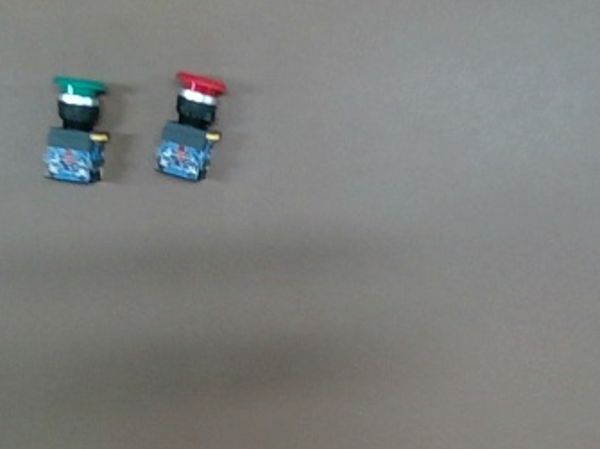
lens-to-point (61, 417) distance (inches) ... 23.7
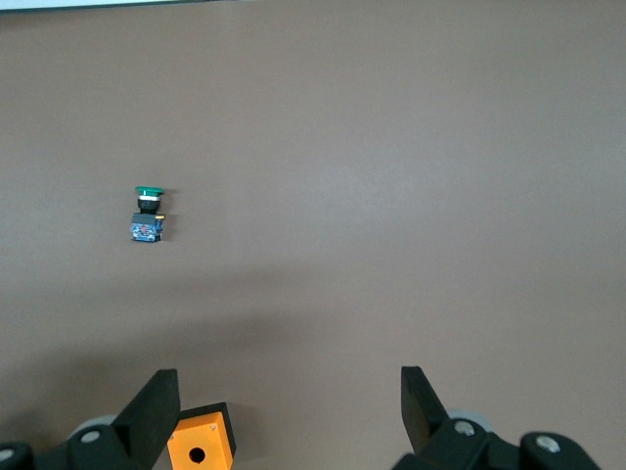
lens-to-point (208, 353) distance (inches) ... 22.5
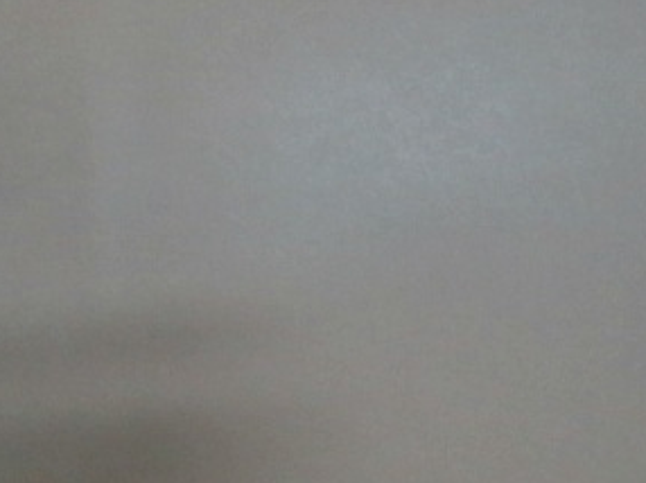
lens-to-point (556, 129) distance (inches) ... 23.6
